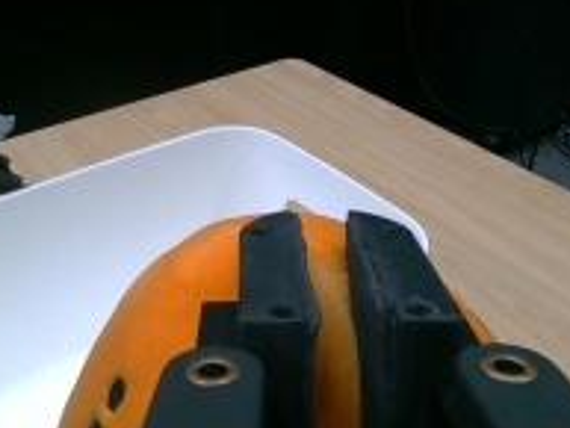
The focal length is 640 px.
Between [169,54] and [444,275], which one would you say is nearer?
[444,275]

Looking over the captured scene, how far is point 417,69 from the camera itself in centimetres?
194.4

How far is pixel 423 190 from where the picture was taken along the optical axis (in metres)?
0.631

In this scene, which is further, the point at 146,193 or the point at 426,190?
the point at 426,190

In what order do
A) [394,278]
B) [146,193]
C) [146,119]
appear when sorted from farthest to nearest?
[146,119] > [146,193] > [394,278]

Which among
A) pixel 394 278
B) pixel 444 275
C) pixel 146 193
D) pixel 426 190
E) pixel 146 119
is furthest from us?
pixel 146 119

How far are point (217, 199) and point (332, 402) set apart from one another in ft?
1.185

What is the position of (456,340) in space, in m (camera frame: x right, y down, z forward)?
(0.021, 0.015, 0.078)

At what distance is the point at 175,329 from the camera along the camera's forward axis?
0.381 feet

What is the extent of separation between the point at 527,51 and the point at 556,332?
4.718ft

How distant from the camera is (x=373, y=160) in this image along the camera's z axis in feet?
2.207

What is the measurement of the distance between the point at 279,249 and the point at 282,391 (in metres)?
0.027

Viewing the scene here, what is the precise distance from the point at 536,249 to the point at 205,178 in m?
0.302

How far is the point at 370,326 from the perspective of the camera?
86 millimetres

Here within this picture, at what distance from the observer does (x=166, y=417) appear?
0.064 metres

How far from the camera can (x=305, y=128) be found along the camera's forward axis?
0.725 metres

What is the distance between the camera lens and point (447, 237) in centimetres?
57.1

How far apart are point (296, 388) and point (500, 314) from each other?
450 millimetres

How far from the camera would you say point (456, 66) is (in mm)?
1882

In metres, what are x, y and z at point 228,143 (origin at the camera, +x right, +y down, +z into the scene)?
(-0.038, -0.047, 0.431)

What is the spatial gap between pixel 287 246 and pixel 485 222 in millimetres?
518

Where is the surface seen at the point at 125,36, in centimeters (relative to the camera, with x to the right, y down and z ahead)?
(-37.2, -41.2, 148.2)

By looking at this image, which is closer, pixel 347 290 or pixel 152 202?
pixel 347 290
